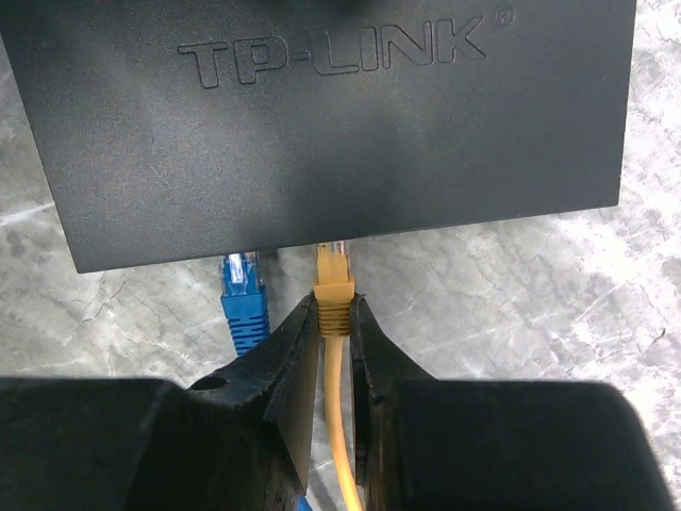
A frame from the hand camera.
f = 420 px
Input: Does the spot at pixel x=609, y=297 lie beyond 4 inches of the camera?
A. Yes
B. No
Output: A
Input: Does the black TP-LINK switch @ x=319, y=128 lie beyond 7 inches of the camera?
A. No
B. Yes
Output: A
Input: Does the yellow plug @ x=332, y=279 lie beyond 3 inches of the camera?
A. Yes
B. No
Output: A
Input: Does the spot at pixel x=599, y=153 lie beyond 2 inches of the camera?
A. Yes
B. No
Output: A
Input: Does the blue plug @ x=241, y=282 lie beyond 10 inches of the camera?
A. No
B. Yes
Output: A
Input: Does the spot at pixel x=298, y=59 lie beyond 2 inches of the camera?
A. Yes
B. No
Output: A
